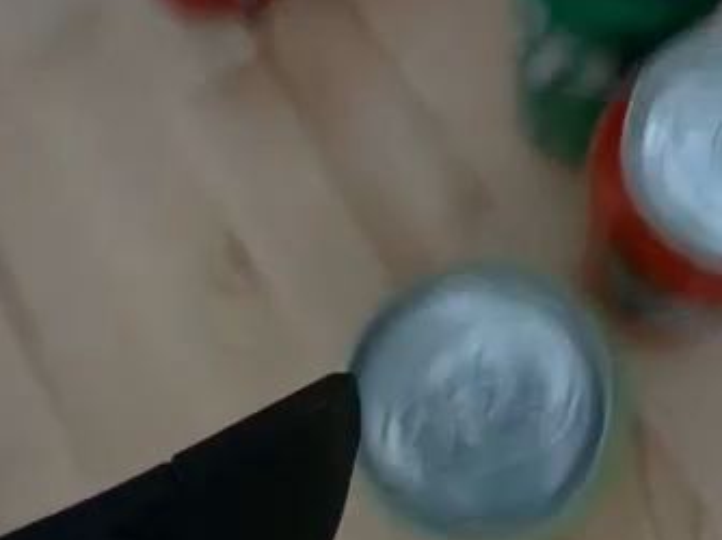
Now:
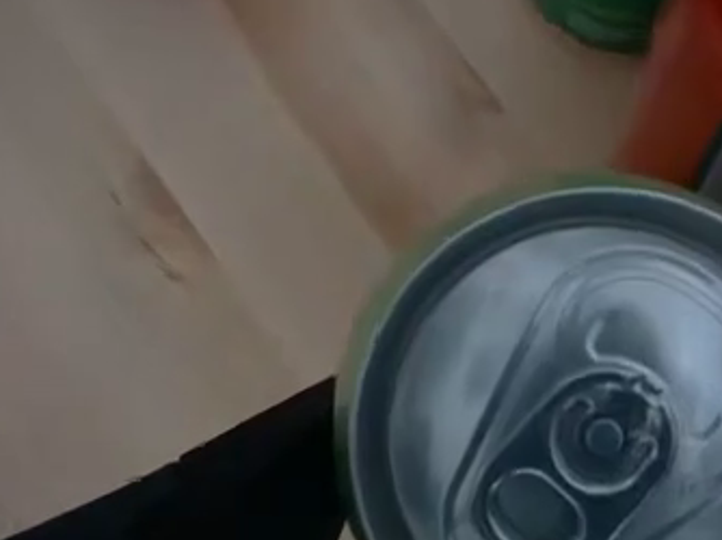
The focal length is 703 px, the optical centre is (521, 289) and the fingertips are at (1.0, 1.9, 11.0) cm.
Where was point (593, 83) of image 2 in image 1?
[565, 191]
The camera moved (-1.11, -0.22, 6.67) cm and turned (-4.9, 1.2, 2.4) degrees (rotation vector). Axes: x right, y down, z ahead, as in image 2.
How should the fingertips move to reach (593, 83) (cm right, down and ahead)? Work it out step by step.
Match in image 1: (565, 191)
Lens distortion: small
Without the rotation = (565, 191) rotated by (4.9, -1.2, -2.4) degrees = (545, 127)
Disparity in x = 545 - 593 = -48 px
Pixels from centre = 545 - 521 = 24 px
Depth = (focal length * move right - pixels from centre * move ahead) / disparity = (703 * (-1.11) - 24 * 6.67) / (-48) = (-780.33 - 160.08) / (-48) = -940.41 / (-48) = 19.6 cm
Right of the camera = (x - centre x) * depth / focal length = (593 - 521) * 19.6 / 703 = 2.0 cm
Down from the camera = (y - centre y) * depth / focal length = (83 - 289) * 19.6 / 703 = -5.7 cm
From the fingertips = (right, down, depth) - fingertips = (2.0, -5.7, 19.6) - (1.0, 1.9, 11.0) = (1.0, -7.6, 8.6) cm
Is that point where the fingertips would close? no
